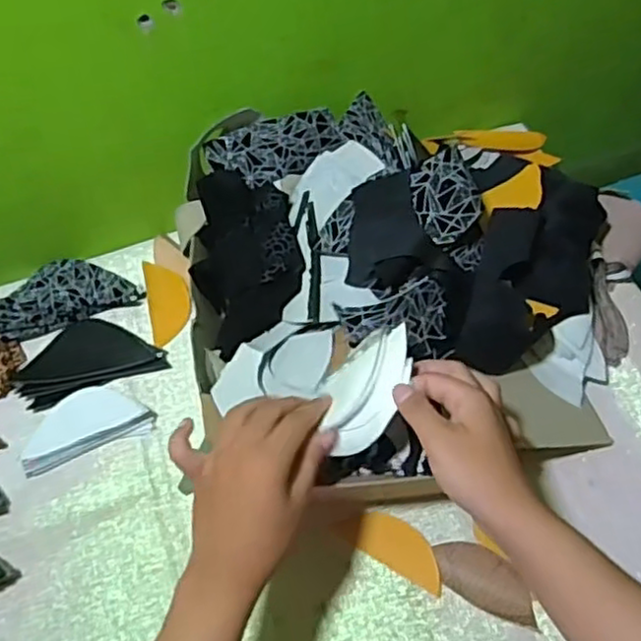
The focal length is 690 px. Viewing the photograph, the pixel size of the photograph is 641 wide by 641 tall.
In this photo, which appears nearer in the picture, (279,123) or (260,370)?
(260,370)

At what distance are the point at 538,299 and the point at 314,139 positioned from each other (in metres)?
0.27

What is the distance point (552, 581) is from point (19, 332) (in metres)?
0.56

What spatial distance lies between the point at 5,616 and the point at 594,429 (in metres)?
0.53

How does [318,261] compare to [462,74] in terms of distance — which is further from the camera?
[462,74]

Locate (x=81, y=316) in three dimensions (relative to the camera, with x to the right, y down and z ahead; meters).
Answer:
(-0.247, -0.007, 0.733)

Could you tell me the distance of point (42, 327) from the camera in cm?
72.7

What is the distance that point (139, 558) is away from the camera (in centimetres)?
62.5

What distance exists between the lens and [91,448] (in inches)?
26.34

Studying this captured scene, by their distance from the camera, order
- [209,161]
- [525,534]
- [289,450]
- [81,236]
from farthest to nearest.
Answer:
[81,236] → [209,161] → [289,450] → [525,534]

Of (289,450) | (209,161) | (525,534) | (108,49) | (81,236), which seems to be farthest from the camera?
(81,236)

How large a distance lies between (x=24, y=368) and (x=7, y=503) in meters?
0.13

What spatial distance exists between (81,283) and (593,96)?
0.66 m

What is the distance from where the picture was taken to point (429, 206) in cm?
54.2

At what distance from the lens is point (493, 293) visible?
1.885ft

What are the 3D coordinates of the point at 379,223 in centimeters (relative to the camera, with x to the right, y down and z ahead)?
(4.8, -8.0, 55.2)

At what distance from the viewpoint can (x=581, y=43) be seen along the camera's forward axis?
763mm

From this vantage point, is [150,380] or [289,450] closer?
[289,450]

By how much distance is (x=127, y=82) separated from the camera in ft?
1.98

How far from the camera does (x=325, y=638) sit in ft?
1.90

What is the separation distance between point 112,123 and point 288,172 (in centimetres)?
17.1

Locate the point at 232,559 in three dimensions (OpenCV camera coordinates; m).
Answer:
(-0.051, 0.140, 0.425)

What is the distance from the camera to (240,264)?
0.66m
